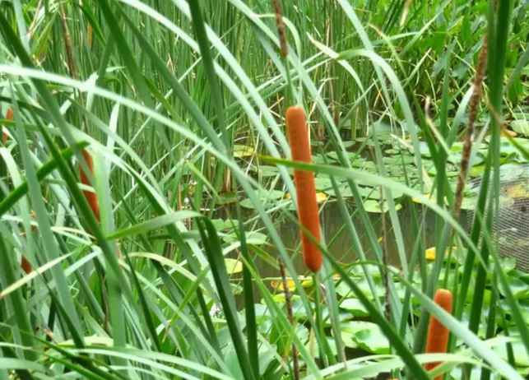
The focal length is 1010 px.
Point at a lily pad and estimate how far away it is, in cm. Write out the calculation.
Pixel: (366, 336)
Opposite edges: (343, 323), (388, 348)
Span in pixels = √((388 − 343)² + (348 − 323)²) = 51 px
Real span ≈ 10.0 cm
Depth = focal length × real span ÷ span in pixels = 1010 × 10.0 ÷ 51 = 198.0 cm
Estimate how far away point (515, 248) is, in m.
2.369
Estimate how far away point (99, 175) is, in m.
1.011
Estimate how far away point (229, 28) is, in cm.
244.5
